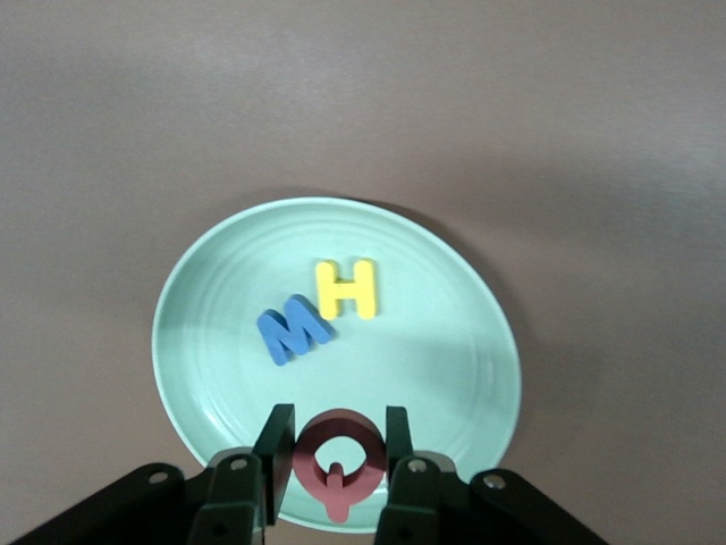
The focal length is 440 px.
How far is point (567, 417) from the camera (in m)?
0.247
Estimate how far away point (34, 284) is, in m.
0.276
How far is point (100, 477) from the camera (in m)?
0.320
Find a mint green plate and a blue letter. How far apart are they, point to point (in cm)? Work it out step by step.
Mint green plate: pixel (435, 354), depth ~ 24.1 cm
Blue letter: pixel (293, 334), depth ~ 24.7 cm
Offset across the image ~ 7.9 cm
Depth offset = 24.7 - 24.1 = 0.6 cm
Total distance = sqrt(offset across the image**2 + depth offset**2) = sqrt(7.9**2 + 0.6**2) = 7.9 cm
